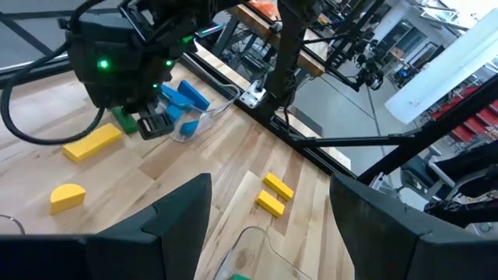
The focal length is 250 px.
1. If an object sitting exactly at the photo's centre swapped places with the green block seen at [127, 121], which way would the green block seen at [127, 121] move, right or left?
right
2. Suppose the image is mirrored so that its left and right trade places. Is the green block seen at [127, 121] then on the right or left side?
right
